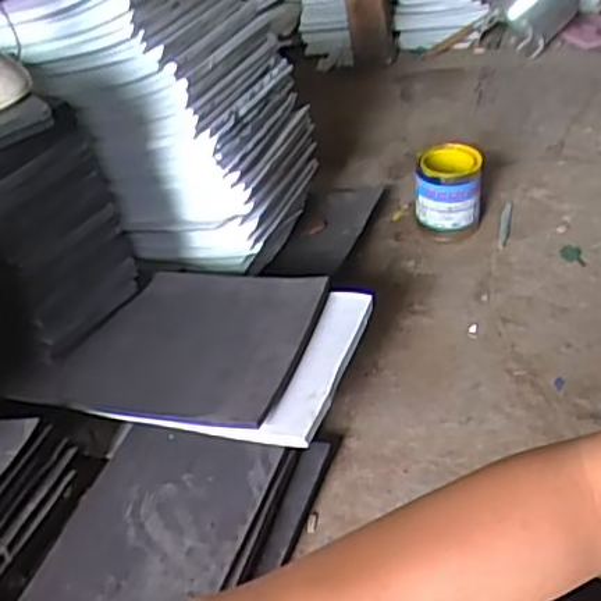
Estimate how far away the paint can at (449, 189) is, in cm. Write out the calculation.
Opposite edges: (448, 142), (448, 237)
Physical size ~ 16.4 cm
Size in pixels = 237 - 142 = 95 px
Focal length ~ 800 px
Distance = focal length * physical size / size in pixels = 800 * 16.4 / 95 = 138.1 cm
